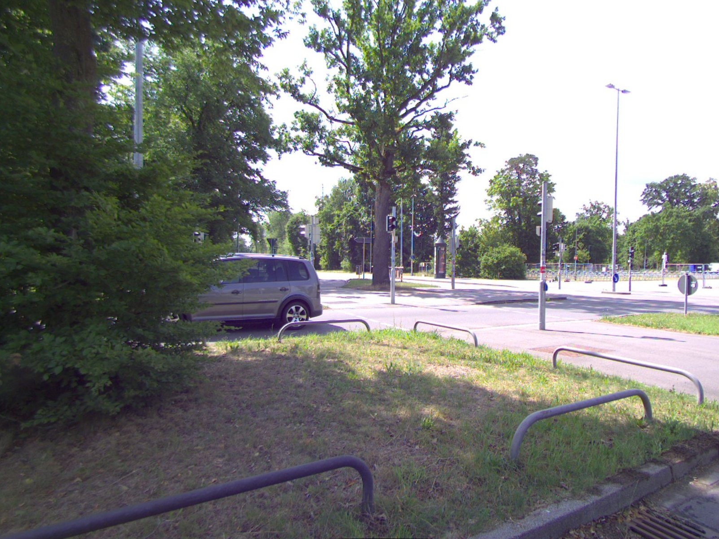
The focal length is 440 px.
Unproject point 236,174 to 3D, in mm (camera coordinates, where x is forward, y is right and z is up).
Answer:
(34357, -9319, 6989)

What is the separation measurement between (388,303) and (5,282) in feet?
41.0

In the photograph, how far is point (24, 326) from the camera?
376 centimetres

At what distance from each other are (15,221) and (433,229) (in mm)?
68071

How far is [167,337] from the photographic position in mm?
4119

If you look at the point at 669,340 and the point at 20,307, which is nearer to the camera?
the point at 20,307

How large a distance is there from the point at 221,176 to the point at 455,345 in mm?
26424

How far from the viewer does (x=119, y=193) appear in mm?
4847

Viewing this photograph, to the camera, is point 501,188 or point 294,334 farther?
point 501,188

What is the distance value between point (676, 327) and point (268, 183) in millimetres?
29352

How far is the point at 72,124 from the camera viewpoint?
382cm

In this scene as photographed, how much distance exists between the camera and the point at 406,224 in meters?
73.7

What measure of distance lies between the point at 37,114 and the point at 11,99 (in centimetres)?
25

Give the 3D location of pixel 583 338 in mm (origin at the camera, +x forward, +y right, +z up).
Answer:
(8634, 4509, -1327)

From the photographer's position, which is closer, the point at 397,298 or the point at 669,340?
the point at 669,340

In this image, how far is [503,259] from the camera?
54527 millimetres

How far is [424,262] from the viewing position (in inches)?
2640

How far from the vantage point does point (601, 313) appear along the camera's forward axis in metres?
12.5

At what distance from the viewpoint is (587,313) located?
13.4 m

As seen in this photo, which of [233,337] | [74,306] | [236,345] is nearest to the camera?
[74,306]

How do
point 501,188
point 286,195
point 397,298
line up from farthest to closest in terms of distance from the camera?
1. point 501,188
2. point 286,195
3. point 397,298

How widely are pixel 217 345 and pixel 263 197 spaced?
2451 centimetres

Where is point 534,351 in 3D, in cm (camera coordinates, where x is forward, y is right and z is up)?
(727, 295, -132)
